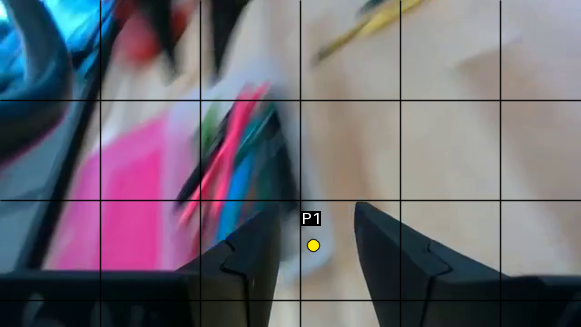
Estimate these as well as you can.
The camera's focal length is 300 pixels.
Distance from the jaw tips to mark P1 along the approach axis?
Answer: 9.2 cm
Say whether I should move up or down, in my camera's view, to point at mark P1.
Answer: Down
